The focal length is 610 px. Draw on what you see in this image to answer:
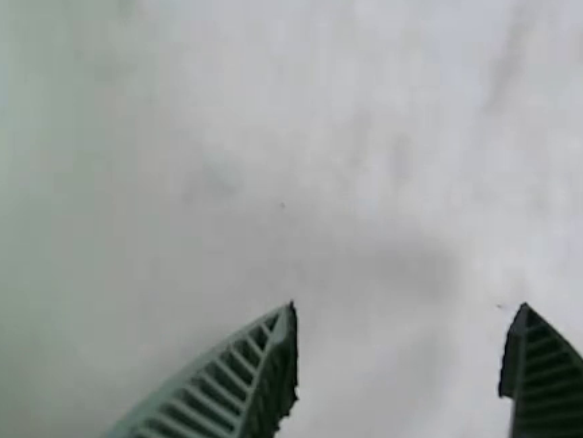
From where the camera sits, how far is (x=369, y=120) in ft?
0.43

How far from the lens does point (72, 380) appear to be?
14.9cm

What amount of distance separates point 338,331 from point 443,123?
0.05 meters

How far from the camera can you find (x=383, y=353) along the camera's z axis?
13.6 centimetres

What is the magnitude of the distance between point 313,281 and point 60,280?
60 millimetres

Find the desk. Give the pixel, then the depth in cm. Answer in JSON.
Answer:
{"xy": [239, 93], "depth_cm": 13.4}

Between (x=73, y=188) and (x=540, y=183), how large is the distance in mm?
103

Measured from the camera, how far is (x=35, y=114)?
0.14 m

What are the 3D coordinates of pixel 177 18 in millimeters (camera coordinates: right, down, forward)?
(-25, -44, 135)

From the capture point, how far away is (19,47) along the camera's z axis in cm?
14.2

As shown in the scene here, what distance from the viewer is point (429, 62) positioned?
0.13 metres

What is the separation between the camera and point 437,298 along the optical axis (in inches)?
5.21

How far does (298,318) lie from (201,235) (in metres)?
0.03

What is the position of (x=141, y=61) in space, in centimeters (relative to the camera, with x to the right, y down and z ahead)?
(-3.3, -3.5, 13.7)

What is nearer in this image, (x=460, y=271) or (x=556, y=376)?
(x=556, y=376)

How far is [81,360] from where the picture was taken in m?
0.15

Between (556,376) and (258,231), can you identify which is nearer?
(556,376)
